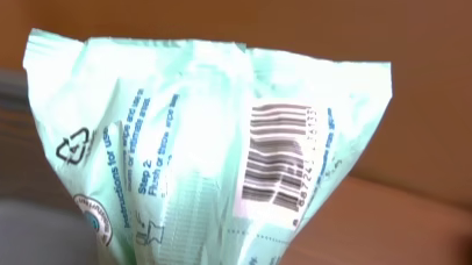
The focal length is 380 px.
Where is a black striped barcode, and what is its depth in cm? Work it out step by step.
Location: (278, 171)
Endpoints: (248, 152), (305, 159)
Apparent size = sqrt((305 - 248)^2 + (159 - 152)^2) = 57 px
Real size ≈ 1.1 cm
Depth = focal length * real size / apparent size = 380 * 1.1 / 57 = 7.3 cm
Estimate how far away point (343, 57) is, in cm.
49.1
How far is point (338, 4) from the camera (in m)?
0.440
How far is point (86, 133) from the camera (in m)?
0.077
